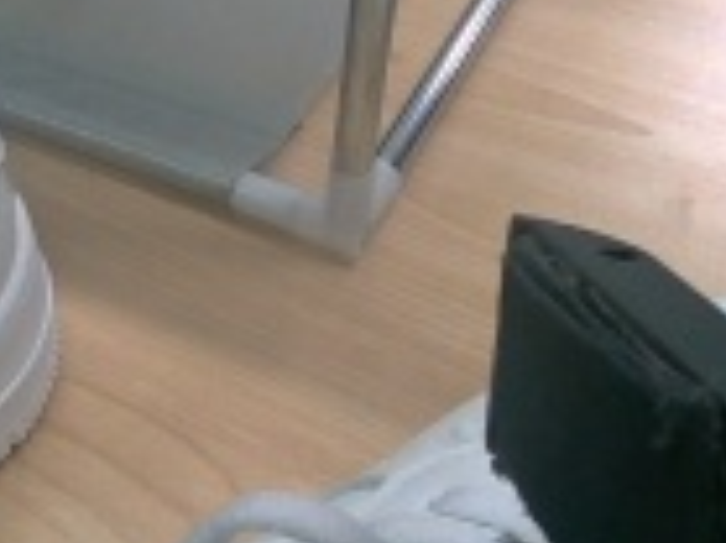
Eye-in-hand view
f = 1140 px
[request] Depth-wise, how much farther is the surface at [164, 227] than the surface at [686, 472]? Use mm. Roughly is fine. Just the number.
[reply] 213
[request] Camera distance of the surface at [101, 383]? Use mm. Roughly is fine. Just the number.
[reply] 257
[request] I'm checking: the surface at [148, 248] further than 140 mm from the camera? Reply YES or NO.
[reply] YES.
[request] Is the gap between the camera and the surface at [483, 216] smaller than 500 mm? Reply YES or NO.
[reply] YES.
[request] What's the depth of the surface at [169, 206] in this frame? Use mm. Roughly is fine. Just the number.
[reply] 298
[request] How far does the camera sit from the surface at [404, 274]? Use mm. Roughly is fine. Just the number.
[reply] 290
